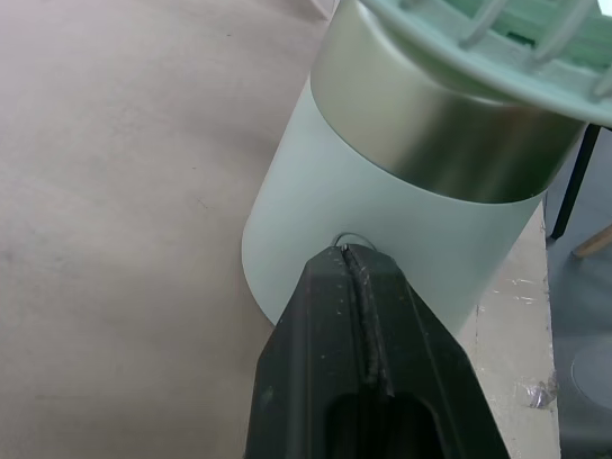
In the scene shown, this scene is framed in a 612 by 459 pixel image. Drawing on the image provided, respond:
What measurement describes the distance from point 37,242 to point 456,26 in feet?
0.409

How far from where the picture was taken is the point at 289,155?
0.115m

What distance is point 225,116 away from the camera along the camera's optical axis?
0.190 metres

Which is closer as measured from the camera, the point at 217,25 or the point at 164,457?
the point at 164,457

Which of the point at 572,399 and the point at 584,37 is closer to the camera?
the point at 584,37

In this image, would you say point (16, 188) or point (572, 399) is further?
point (572, 399)

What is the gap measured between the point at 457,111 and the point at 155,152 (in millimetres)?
119

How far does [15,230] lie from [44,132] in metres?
0.046

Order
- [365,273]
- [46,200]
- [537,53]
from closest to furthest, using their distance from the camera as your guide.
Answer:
[537,53], [365,273], [46,200]

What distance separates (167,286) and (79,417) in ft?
0.132

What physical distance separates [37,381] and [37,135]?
0.091 metres

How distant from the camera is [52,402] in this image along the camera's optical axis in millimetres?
104

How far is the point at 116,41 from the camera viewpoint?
20.8cm

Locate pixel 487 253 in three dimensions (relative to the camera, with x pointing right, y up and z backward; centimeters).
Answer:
(4.4, -0.6, -10.6)

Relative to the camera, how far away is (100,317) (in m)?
0.119

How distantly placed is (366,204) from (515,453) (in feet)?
0.293

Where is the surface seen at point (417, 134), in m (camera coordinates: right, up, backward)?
(0.022, 0.019, -0.086)

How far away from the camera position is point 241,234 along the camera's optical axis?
0.150 m

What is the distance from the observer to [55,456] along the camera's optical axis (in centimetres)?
9.7

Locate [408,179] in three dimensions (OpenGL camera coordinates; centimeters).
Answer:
(2.2, 1.1, -9.2)

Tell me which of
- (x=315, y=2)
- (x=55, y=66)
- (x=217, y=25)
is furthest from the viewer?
(x=315, y=2)

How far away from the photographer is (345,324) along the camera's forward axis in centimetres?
6.6

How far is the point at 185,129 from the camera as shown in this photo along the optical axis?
0.178m
